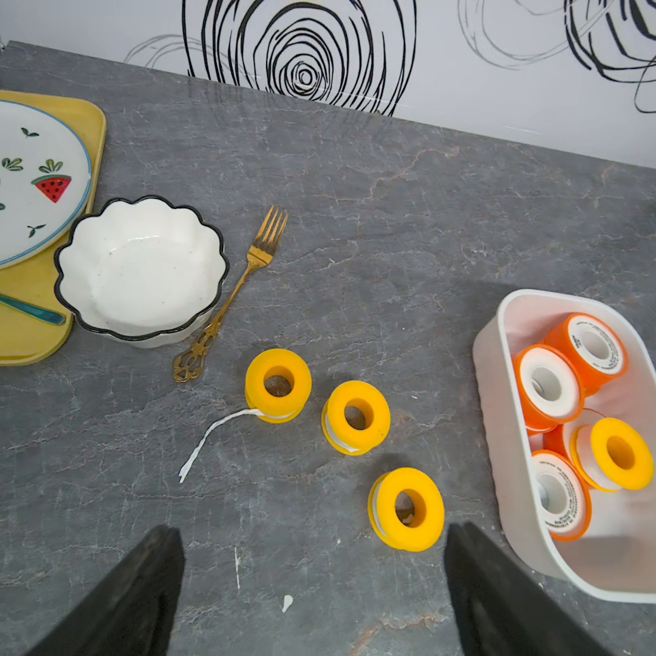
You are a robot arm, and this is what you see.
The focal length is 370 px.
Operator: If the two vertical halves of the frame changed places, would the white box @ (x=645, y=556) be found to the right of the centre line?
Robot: No
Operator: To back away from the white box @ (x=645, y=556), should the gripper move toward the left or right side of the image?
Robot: Left
